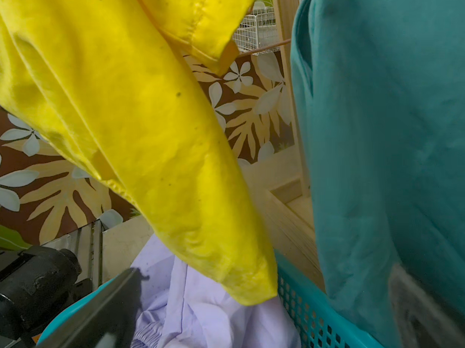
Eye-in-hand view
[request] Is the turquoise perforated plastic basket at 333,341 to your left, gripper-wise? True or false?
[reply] False.
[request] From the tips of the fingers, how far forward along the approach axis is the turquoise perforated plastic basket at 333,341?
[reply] Around 3.0 in.
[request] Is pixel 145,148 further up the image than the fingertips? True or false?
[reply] True.
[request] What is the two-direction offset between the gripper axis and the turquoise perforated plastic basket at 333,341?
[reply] Right by 2.7 in, down by 7.6 in.
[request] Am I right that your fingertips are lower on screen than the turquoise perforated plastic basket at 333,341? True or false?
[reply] False.
